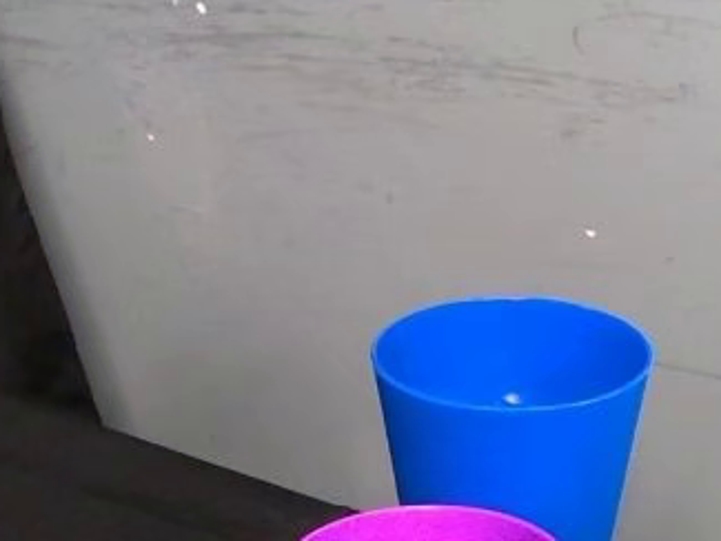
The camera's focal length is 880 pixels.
<question>Judge whether the point at (486, 3) lies more than 10 inches away from the camera.
A. No
B. Yes</question>
<answer>B</answer>
<question>Judge whether the blue cup seen at (513, 422) lies more than 20 inches away from the camera.
A. Yes
B. No</question>
<answer>B</answer>
<question>Judge whether the point at (447, 27) lies more than 10 inches away from the camera.
A. Yes
B. No</question>
<answer>A</answer>
<question>Judge whether the point at (96, 464) lies more than 30 inches away from the camera.
A. No
B. Yes</question>
<answer>A</answer>
